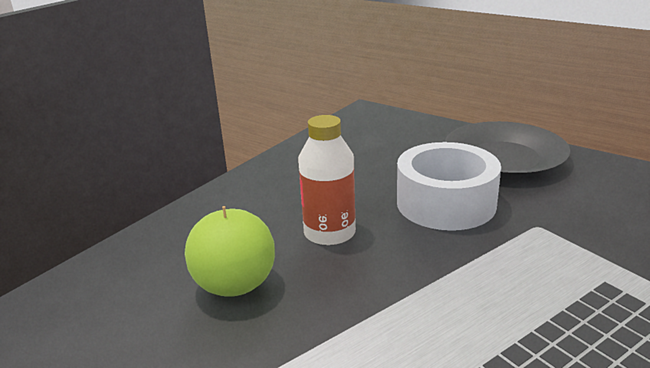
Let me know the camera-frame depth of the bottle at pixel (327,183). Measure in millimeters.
546 millimeters
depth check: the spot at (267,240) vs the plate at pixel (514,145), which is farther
the plate at pixel (514,145)
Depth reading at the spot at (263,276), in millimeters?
499 millimeters
